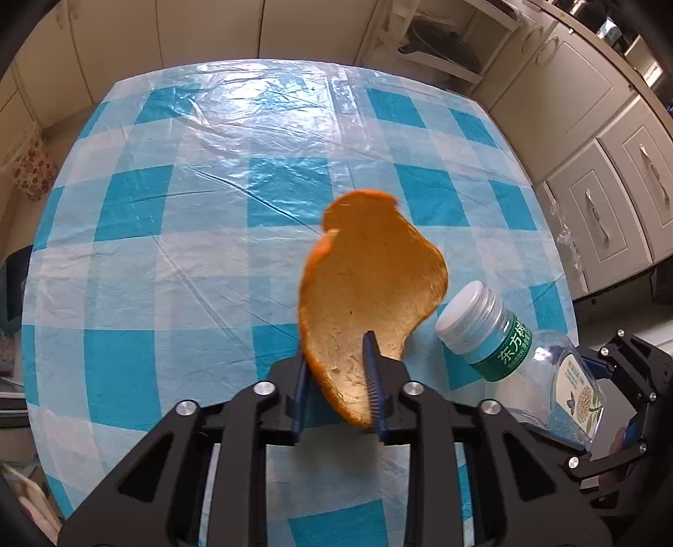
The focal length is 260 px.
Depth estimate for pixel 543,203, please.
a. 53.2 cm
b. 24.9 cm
a
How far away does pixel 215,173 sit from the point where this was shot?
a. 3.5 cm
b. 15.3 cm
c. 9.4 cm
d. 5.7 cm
b
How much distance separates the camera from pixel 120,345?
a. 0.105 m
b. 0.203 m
a
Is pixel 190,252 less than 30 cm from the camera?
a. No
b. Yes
b
